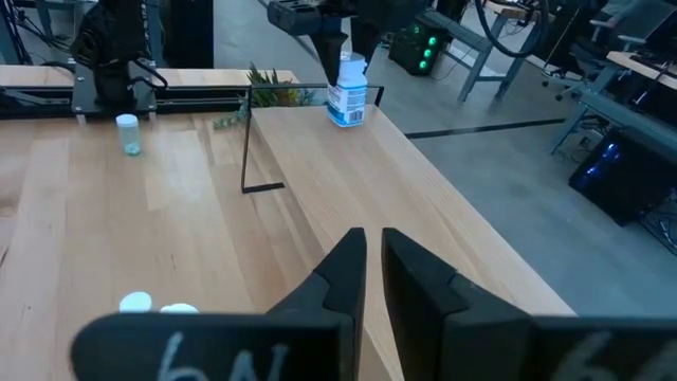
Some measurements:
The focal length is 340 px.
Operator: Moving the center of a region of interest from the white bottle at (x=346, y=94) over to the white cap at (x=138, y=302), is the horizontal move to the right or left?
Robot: left
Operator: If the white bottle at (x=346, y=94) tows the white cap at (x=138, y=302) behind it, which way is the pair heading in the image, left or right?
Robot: right
